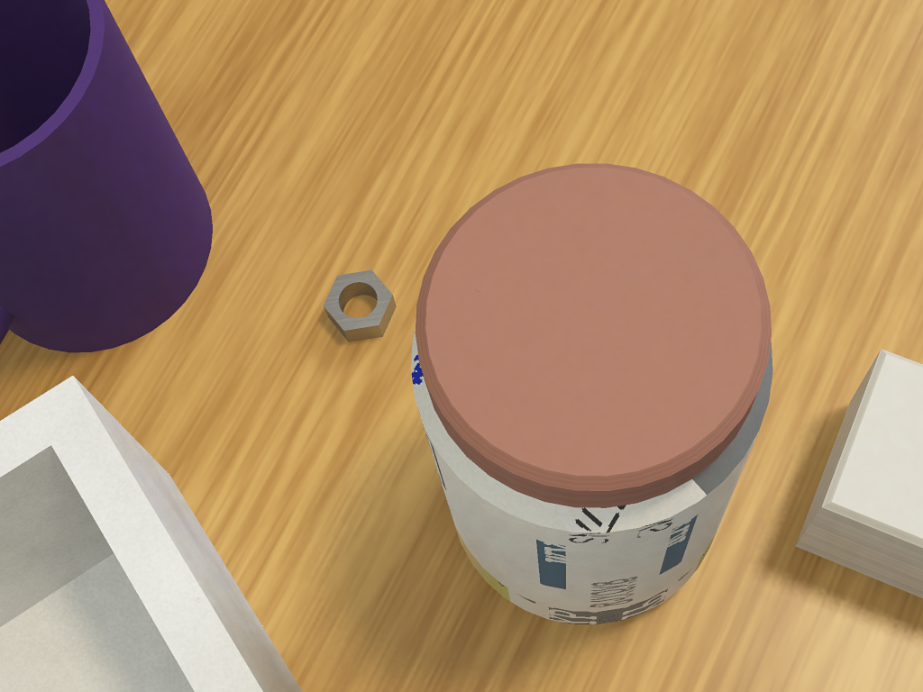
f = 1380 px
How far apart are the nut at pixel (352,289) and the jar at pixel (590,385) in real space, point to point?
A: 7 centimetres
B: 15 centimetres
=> B
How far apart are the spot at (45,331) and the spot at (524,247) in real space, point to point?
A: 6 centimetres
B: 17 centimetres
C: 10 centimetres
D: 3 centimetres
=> B
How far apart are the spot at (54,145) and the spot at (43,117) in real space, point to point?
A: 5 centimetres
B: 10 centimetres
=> B
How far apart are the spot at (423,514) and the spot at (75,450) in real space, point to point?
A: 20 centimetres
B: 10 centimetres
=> B
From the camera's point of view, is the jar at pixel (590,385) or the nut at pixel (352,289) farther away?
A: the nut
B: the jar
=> A
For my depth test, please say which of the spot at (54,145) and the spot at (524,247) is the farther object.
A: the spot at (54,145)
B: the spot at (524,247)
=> A
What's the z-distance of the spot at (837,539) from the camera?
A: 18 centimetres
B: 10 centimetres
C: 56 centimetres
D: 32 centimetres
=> D
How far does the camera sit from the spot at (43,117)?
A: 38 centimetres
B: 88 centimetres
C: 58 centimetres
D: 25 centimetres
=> A
